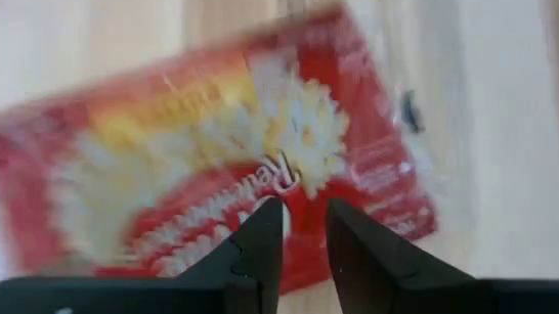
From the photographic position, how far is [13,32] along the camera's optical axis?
5.85 inches

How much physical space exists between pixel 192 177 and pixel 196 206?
12 millimetres

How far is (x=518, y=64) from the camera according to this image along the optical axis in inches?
6.40

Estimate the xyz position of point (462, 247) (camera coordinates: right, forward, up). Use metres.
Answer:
(0.077, 0.141, -0.038)

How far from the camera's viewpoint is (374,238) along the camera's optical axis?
7.6 cm

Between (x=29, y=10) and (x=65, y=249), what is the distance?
0.11 m

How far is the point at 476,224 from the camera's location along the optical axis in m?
0.14

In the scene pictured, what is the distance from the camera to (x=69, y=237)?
0.422ft

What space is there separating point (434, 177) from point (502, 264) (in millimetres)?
45

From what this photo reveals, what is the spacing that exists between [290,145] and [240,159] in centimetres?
2.1

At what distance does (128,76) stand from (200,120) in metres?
0.04

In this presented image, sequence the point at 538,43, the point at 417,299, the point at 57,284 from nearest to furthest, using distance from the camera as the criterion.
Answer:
the point at 57,284 < the point at 417,299 < the point at 538,43

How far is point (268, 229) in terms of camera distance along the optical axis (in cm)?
8.3

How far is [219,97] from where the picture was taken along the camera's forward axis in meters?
0.14

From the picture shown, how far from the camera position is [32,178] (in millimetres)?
134

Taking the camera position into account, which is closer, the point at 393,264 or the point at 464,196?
the point at 393,264

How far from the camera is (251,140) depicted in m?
0.14

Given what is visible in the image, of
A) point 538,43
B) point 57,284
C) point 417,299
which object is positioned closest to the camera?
point 57,284

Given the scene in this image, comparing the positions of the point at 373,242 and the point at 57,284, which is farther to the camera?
the point at 373,242

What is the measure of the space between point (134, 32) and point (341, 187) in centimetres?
11.8

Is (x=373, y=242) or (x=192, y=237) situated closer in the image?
(x=373, y=242)

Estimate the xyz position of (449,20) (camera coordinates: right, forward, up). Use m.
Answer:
(0.085, 0.166, 0.068)

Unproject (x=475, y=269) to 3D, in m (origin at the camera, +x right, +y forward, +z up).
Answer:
(0.082, 0.140, -0.047)
